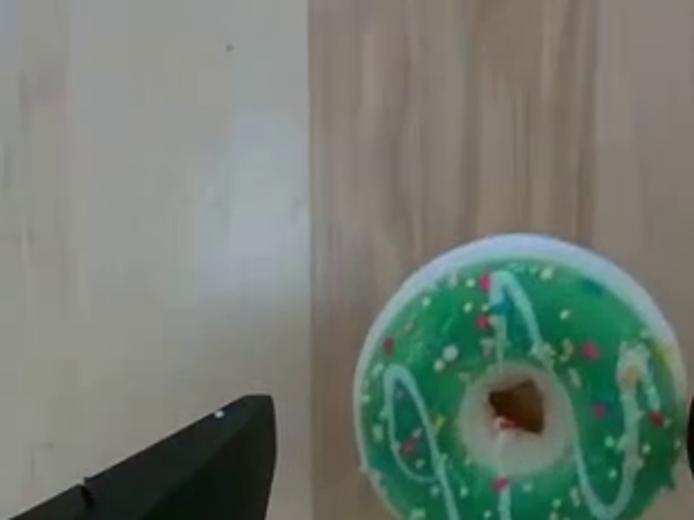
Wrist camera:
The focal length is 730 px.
The spot at (634, 489) — depth?
Options: 5 cm | 10 cm
Answer: 10 cm
Figure out the depth difference between the spot at (191, 102) and the closer spot at (606, 342)
Roughly is fine.
Answer: 3 cm
What's the camera depth reading for the spot at (319, 150)?
Options: 12 cm | 23 cm
Answer: 12 cm
Looking at this photo, what's the depth of the spot at (243, 353)?
Options: 22 cm | 38 cm | 7 cm | 13 cm
Answer: 13 cm
What depth would a depth sensor at the camera report for the spot at (258, 161)?
Options: 12 cm | 31 cm | 8 cm | 20 cm
Answer: 12 cm
